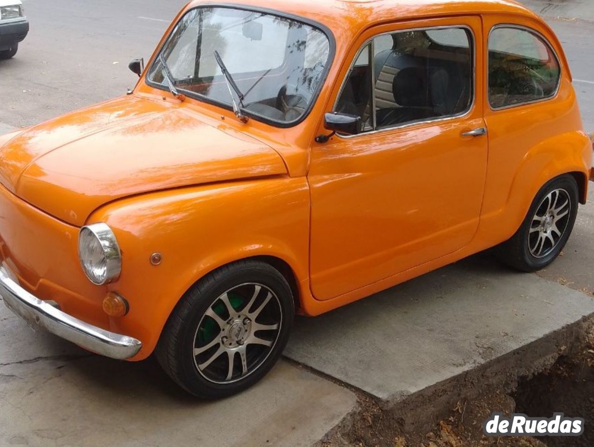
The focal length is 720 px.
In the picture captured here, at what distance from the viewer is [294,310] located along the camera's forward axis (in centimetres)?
365

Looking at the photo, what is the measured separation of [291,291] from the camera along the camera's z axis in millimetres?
3547

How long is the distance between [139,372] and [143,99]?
1583 millimetres

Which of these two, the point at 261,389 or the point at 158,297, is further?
the point at 261,389

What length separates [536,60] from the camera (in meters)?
4.60

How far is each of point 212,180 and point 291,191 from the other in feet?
1.27

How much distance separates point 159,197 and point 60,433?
1145 mm

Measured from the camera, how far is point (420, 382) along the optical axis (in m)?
3.68

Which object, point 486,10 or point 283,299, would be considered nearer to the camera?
point 283,299

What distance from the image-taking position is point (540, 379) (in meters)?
4.45

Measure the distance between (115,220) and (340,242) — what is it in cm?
120

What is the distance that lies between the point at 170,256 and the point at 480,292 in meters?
2.41

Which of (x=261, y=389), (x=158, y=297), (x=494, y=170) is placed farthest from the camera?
(x=494, y=170)

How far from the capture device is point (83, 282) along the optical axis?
10.1 ft

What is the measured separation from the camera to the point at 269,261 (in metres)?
3.49

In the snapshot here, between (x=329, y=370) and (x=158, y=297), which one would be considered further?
(x=329, y=370)

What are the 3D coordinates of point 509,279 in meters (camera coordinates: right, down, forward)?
(1.43, 0.38, 4.85)

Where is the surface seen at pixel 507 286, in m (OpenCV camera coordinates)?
(1.40, 0.42, 4.75)

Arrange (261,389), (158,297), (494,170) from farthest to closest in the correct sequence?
(494,170) > (261,389) > (158,297)

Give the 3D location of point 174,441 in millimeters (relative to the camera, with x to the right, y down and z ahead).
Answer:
(-543, 966, 3180)

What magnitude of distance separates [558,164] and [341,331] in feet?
6.08

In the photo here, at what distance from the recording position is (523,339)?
4145 mm

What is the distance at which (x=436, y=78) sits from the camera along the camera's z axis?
4.02 m
